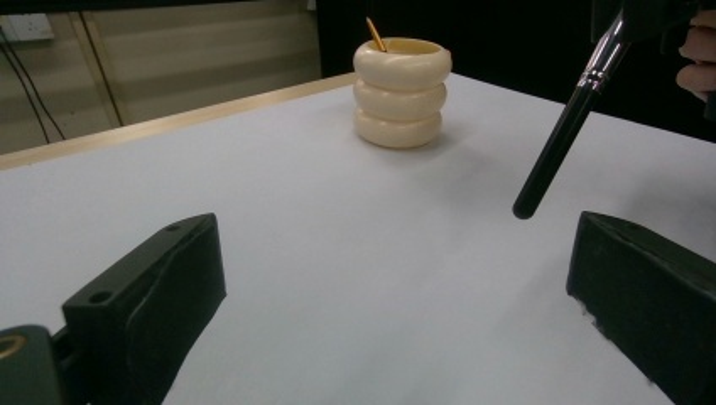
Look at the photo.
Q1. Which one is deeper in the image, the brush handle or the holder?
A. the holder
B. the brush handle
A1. A

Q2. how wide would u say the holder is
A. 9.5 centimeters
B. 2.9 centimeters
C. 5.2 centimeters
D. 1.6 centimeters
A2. A

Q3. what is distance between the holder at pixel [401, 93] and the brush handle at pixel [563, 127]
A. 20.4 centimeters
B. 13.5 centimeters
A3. A

